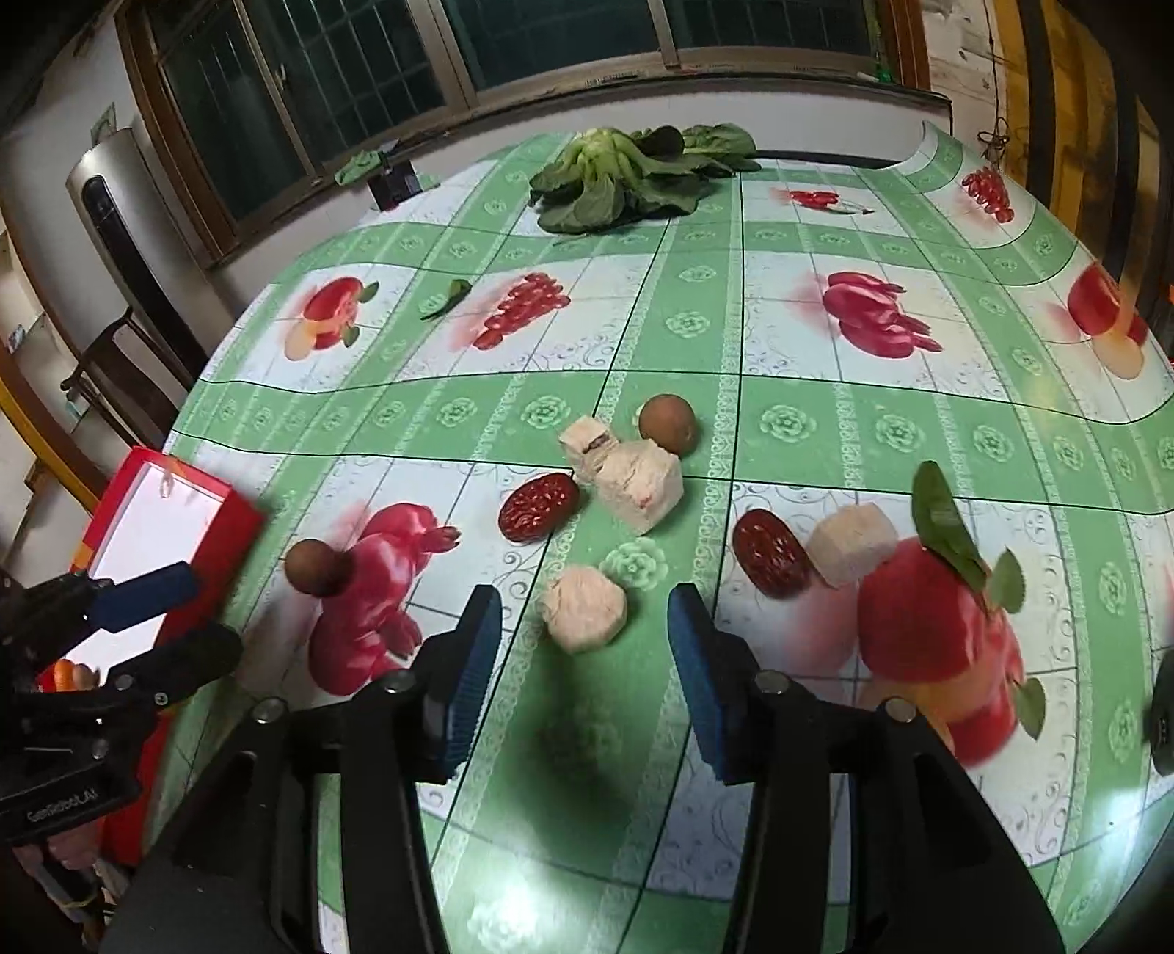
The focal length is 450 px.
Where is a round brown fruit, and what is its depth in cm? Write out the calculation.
Pixel: (666, 415)
Endpoints: (643, 406), (697, 437)
Size in pixels = sqrt((697 - 643)^2 + (437 - 406)^2) = 62 px
True size: about 2.2 cm
Depth = focal length * true size / size in pixels = 450 * 2.2 / 62 = 16.0 cm
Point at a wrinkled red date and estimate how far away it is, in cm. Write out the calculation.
Pixel: (544, 501)
Endpoints: (500, 530), (576, 484)
Size in pixels = sqrt((576 - 500)^2 + (530 - 484)^2) = 89 px
True size: about 3.0 cm
Depth = focal length * true size / size in pixels = 450 * 3.0 / 89 = 15.2 cm
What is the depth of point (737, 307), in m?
0.213
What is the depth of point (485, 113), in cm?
89.6
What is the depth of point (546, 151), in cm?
39.9
